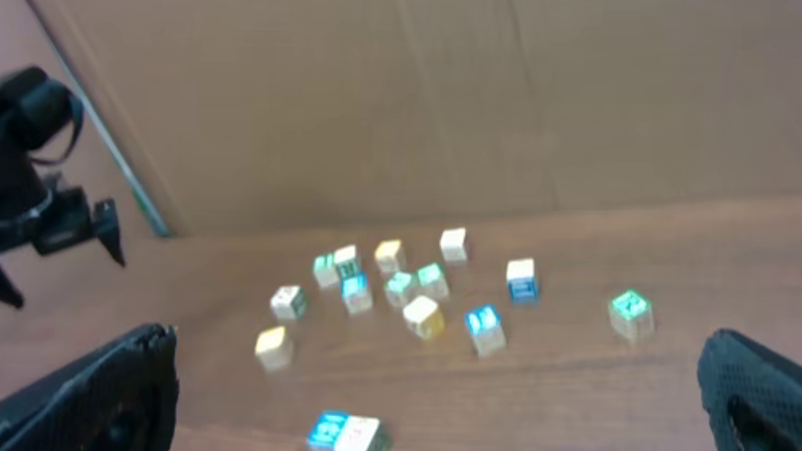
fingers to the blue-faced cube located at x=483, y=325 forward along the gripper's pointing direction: 33 cm
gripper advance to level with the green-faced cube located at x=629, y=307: 31 cm
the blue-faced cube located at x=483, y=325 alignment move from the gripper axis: Right 3 cm, down 29 cm
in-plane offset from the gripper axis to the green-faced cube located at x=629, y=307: Right 16 cm, down 25 cm
